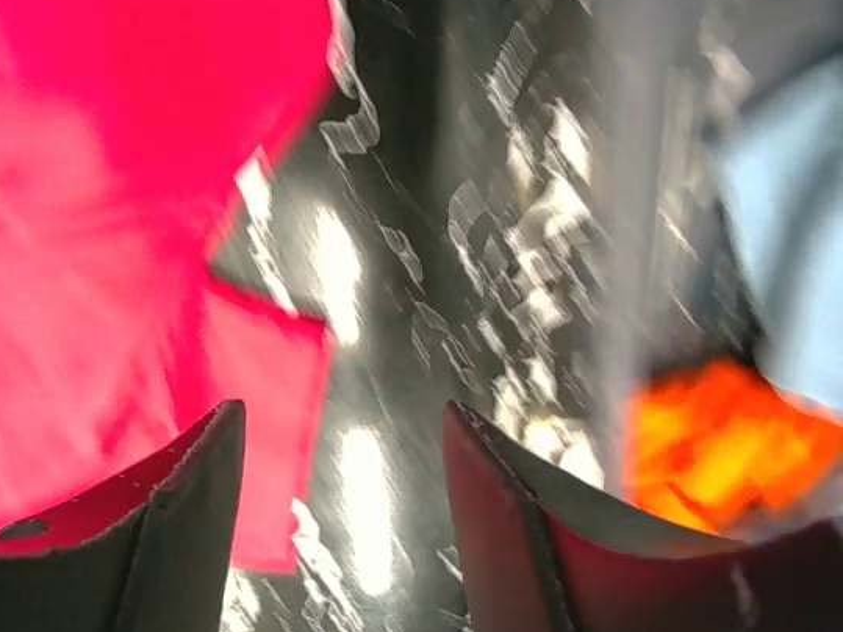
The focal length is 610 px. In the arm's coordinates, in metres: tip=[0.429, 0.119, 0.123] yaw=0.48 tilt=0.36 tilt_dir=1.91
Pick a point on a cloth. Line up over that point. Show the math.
Cloth: pixel (778, 163)
Spot straight below the gripper: (329, 242)
Gap right in the image: about 0.170 m
Gap up in the image: about 0.032 m
Image right, in the arm's axes = (cos(yaw), sin(yaw)) = (cos(0.48), sin(0.48)) = (0.887, 0.462)
Image up, in the arm's axes = (-sin(yaw), cos(yaw)) = (-0.462, 0.887)
Move = gap right * image right + gap up * image up = 0.170 * (0.887, 0.462) + 0.032 * (-0.462, 0.887) = (0.136, 0.107) m
New position = tip + move = (0.429, 0.119) + (0.136, 0.107) = (0.565, 0.226) m
Length of the move = sqrt(0.136^2 + 0.107^2) = 0.173 m
Lined up to begin with (within 0.02 m)? 0.173 >= 0.02, so no
